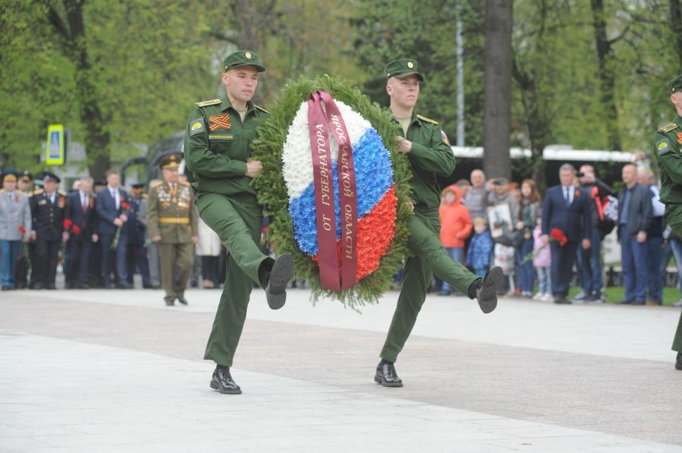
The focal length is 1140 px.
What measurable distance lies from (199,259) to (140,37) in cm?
953

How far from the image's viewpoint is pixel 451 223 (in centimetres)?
2044

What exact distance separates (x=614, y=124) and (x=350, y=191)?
2054 cm

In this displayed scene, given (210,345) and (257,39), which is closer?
(210,345)

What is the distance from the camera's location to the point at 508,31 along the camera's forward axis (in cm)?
2268

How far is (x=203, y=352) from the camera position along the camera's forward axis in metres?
10.2

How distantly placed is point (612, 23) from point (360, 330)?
17.1 metres

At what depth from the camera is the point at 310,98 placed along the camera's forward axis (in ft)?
25.4

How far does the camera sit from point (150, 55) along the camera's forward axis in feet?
103

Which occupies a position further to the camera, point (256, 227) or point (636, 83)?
point (636, 83)

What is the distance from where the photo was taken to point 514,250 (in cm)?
2013

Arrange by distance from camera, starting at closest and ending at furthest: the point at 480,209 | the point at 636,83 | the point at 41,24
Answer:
the point at 480,209 → the point at 636,83 → the point at 41,24

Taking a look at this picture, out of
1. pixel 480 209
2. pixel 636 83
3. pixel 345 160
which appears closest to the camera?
pixel 345 160

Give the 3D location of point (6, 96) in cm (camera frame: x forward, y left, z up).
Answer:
(2734, 801, 311)

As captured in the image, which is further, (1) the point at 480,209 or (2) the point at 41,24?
(2) the point at 41,24

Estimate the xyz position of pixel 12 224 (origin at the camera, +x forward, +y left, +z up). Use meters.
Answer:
(21.17, 6.09, 0.04)

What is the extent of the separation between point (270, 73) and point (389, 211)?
3040cm

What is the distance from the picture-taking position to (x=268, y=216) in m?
7.82

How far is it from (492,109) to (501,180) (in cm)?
294

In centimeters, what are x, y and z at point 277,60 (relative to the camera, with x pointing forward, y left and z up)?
(3832, 213, 557)

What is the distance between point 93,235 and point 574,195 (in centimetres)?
948

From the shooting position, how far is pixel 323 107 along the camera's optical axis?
301 inches

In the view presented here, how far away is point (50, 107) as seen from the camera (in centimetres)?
2987
